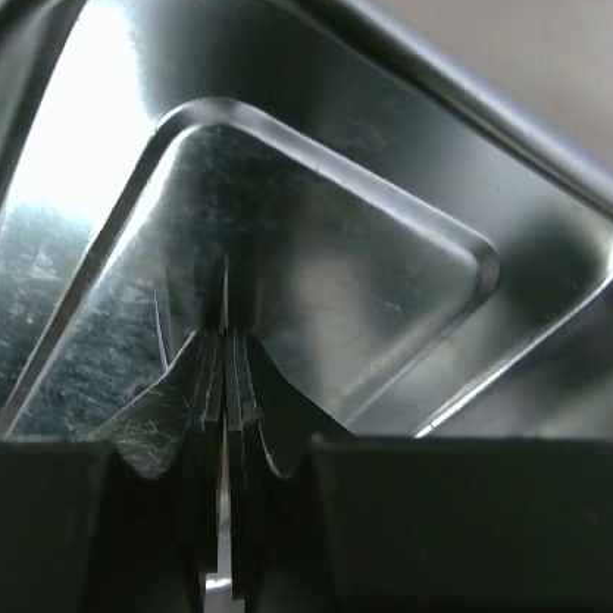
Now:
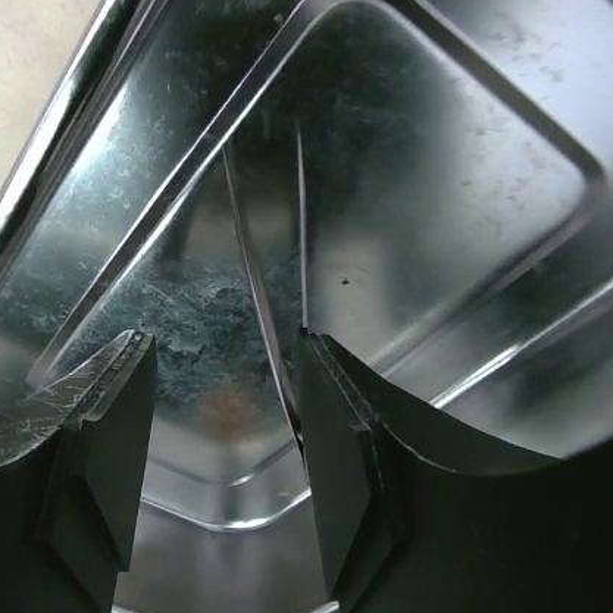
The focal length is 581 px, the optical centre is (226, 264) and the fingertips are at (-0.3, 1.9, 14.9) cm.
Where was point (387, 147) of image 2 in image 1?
[269, 250]
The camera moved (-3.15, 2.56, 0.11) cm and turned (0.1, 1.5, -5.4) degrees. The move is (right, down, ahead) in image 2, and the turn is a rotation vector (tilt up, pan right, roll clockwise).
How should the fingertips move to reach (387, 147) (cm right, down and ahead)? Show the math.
Match in image 1: (269, 250)
Lens distortion: small
With the camera's turn undone = (269, 250) rotated by (-0.1, -1.5, 5.4) degrees = (255, 254)
Parallax in x = 255 − 387 = -132 px
Pixels from centre = 255 − 226 = 29 px
Depth = (focal length × move right − pixels from centre × move ahead) / parallax = (581 × (-3.15) − 29 × 0.11) / (-132) = (-1830.15 − 3.19) / (-132) = -1833.34 / (-132) = 13.9 cm
Right of the camera = (x − centre x) × depth / focal length = (387 − 226) × 13.9 / 581 = 3.9 cm
Down from the camera = (y − centre y) × depth / focal length = (147 − 264) × 13.9 / 581 = -2.8 cm
From the fingertips = (right, down, depth) − fingertips = (3.9, -2.8, 13.9) − (-0.3, 1.9, 14.9) = (4.2, -4.7, -1.0) cm
Is that point where the fingertips would close? no
